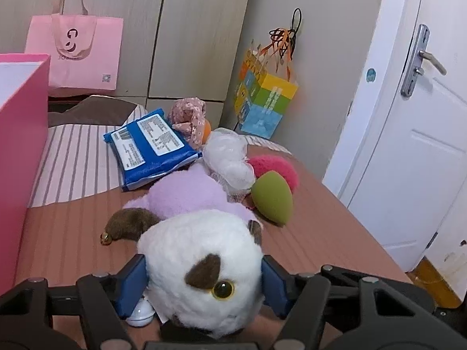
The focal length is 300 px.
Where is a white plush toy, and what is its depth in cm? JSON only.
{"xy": [202, 258], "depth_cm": 13.7}
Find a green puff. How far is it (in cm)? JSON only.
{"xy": [271, 192], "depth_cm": 28.6}
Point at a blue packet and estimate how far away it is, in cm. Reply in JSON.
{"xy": [147, 149], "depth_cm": 31.7}
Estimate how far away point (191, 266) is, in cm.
13.7
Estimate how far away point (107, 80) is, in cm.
83.9
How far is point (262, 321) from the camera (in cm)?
18.9
